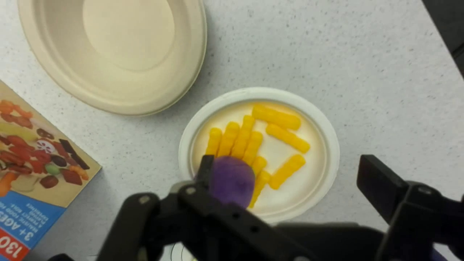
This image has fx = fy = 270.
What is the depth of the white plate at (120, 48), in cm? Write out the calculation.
Real size ≈ 14.8 cm
Opposite edges: (36, 57), (203, 57)
Size in the image = 203 - 36 = 167 px
Depth = focal length * real size / size in the image = 270 * 14.8 / 167 = 23.9 cm
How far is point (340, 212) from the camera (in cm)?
34.0
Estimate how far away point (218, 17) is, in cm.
24.7
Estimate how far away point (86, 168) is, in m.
0.307
